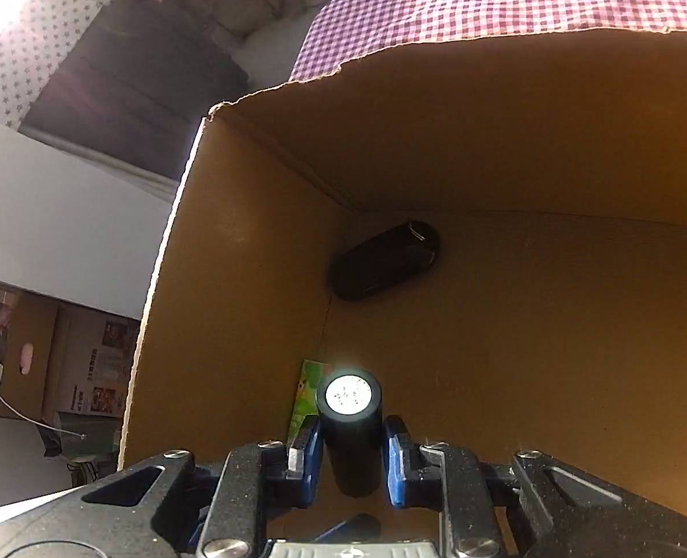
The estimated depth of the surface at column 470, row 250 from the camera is 19.9 cm.
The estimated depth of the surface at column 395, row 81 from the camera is 12.5 cm.
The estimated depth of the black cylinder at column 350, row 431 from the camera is 11.9 cm.
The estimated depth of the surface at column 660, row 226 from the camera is 14.9 cm.
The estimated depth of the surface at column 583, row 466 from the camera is 14.2 cm.
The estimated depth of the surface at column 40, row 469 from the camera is 85.1 cm.
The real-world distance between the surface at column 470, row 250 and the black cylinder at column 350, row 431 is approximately 11.4 cm.
